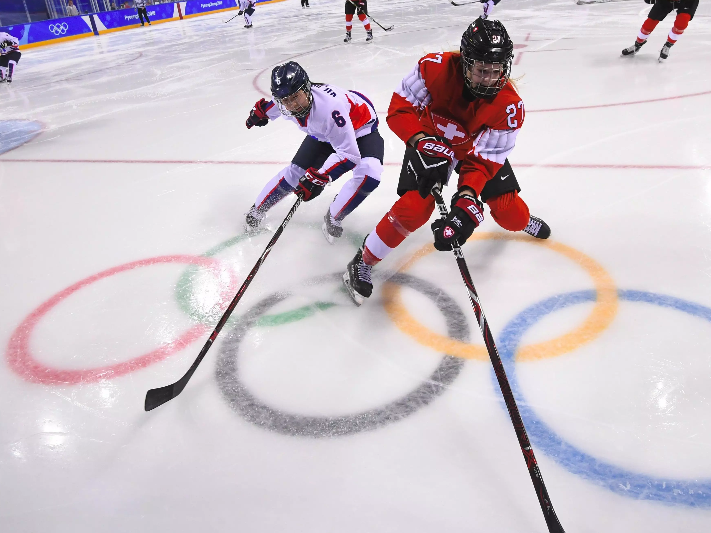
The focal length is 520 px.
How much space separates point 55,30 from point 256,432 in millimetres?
16078

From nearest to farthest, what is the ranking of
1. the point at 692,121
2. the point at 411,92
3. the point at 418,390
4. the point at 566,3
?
the point at 418,390 → the point at 411,92 → the point at 692,121 → the point at 566,3

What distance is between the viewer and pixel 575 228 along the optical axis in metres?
2.56

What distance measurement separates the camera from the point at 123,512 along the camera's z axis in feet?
4.68

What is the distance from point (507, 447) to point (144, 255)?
80.2 inches

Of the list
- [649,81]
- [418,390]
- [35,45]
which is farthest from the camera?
[35,45]

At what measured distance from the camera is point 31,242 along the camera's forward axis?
304cm

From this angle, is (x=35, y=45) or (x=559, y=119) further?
(x=35, y=45)

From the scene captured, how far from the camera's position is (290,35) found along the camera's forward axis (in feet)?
35.8

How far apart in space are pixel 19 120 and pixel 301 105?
5254 millimetres

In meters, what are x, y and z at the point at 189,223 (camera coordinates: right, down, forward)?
(-0.95, -0.25, 3.04)

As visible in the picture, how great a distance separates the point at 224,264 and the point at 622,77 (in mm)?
4650

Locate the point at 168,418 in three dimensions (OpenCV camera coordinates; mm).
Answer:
(-588, 477, 1696)

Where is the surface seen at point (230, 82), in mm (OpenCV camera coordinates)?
(-1621, -2408, 6812)

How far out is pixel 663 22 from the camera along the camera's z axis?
26.0ft

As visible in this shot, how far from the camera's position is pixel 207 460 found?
5.02ft

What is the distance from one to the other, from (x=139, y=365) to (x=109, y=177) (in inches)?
96.7

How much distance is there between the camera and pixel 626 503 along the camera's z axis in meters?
1.28

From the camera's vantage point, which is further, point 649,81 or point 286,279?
point 649,81

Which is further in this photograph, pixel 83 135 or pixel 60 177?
pixel 83 135

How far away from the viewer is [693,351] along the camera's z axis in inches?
67.2

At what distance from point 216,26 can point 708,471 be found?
606 inches

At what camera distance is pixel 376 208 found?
3055mm
